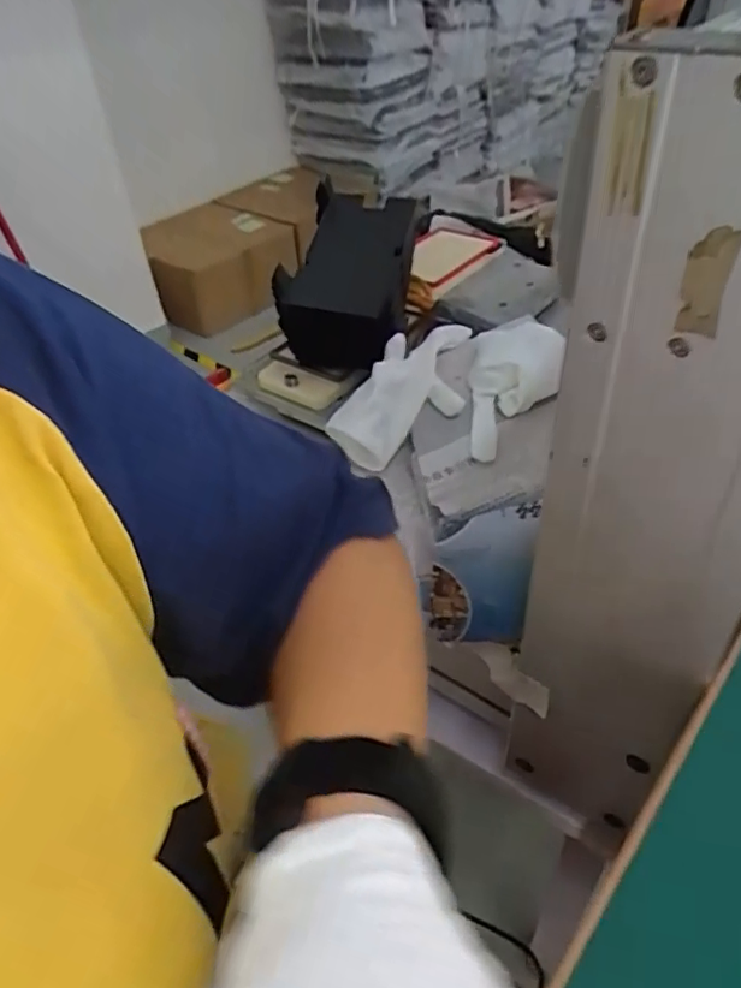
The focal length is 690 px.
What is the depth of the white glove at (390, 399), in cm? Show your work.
Opposite edges: (464, 326), (357, 466)
Real span ≈ 14.9 cm
Span in the image = √((464 − 357)² + (466 − 326)²) = 176 px
Distance from the camera = focal length × real span ÷ span in the image = 690 × 14.9 ÷ 176 = 58.4 cm
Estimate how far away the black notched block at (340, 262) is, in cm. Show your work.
Opposite edges: (328, 176), (328, 370)
Real span ≈ 17.7 cm
Span in the image = 370 − 176 = 194 px
Distance from the camera = focal length × real span ÷ span in the image = 690 × 17.7 ÷ 194 = 63.0 cm
